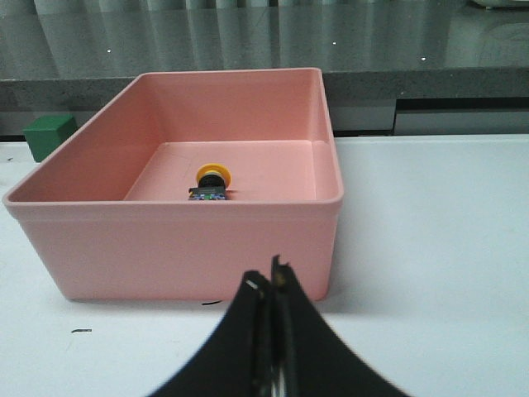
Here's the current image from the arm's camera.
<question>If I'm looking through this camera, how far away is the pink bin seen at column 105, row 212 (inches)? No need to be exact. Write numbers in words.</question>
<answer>eleven inches</answer>
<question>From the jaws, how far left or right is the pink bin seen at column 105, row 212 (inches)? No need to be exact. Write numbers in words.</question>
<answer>four inches left</answer>
